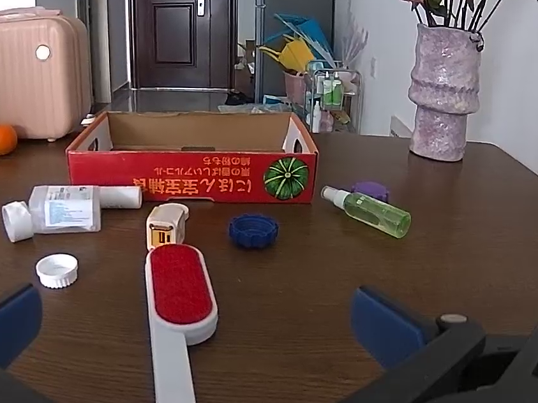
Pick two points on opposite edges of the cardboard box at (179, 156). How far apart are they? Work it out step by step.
Real span ≈ 32.6 cm
Edge pixels: (67, 156), (316, 158)
Apparent span = √((316 − 67)² + (158 − 156)²) = 249 px
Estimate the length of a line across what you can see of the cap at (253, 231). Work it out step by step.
Real span ≈ 5.4 cm
Edge pixels: (228, 231), (278, 231)
Apparent span = 278 − 228 = 50 px
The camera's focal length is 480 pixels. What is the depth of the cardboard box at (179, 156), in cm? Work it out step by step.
Depth = focal length × real span / apparent span = 480 × 32.6 / 249 = 62.8 cm
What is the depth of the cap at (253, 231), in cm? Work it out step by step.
Depth = focal length × real span / apparent span = 480 × 5.4 / 50 = 51.8 cm
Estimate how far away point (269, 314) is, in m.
0.408
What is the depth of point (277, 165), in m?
0.605
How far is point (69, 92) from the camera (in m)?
0.862
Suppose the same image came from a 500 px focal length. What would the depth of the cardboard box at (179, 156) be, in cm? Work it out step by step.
Depth = focal length × real span / apparent span = 500 × 32.6 / 249 = 65.5 cm
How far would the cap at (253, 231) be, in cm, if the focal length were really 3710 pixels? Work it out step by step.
Depth = focal length × real span / apparent span = 3710 × 5.4 / 50 = 400.7 cm
